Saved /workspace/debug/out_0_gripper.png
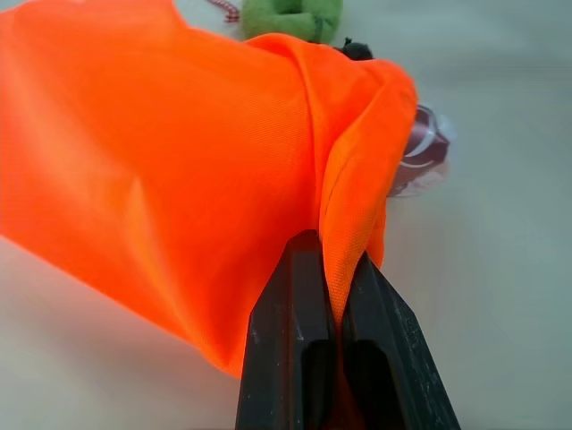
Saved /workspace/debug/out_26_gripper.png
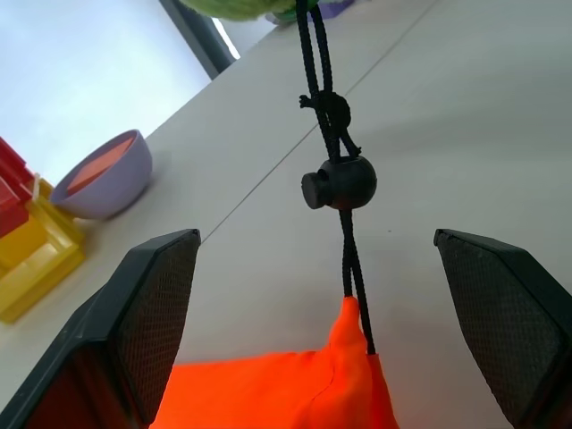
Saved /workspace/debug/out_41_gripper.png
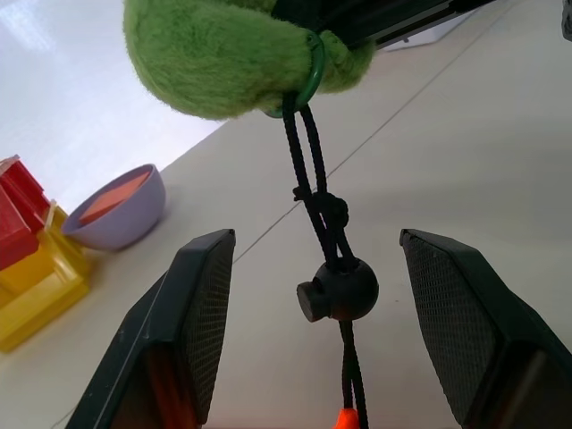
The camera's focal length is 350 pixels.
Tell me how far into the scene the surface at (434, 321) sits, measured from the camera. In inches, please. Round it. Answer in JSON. {"estimate_in": 3}
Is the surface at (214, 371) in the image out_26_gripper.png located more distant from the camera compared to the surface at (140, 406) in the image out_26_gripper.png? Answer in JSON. {"estimate": true}
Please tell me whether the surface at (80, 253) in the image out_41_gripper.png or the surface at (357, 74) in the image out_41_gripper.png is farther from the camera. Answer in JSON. {"estimate": "surface at (80, 253) in the image out_41_gripper.png"}
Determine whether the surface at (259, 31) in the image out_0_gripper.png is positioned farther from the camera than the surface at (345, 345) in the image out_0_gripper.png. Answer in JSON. {"estimate": true}
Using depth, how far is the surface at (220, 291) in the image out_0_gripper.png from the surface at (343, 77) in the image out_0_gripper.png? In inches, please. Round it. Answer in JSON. {"estimate_in": 3}
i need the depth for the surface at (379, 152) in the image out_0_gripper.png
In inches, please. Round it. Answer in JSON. {"estimate_in": 3}
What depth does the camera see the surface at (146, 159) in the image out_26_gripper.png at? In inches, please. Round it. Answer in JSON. {"estimate_in": 17}
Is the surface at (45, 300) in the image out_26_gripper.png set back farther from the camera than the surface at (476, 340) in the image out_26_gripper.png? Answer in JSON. {"estimate": true}
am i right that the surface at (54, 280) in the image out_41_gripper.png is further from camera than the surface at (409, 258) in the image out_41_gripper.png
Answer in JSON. {"estimate": true}
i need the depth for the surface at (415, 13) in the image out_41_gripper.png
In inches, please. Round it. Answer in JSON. {"estimate_in": 3}
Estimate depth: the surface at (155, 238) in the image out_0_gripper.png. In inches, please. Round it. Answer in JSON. {"estimate_in": 4}
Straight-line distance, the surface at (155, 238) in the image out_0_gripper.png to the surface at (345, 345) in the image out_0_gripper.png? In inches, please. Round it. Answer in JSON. {"estimate_in": 2}
